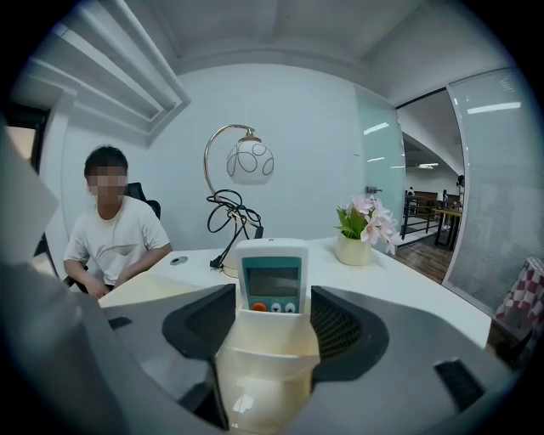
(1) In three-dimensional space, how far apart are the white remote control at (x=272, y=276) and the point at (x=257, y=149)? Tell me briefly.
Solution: Between the white remote control at (x=272, y=276) and the point at (x=257, y=149), the distance is 29.6 centimeters.
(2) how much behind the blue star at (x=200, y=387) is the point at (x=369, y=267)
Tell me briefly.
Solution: I can't see the blue star here.
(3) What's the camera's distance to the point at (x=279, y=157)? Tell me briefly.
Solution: Relative to the camera, the point at (x=279, y=157) sits at a depth of 109.8 centimeters.
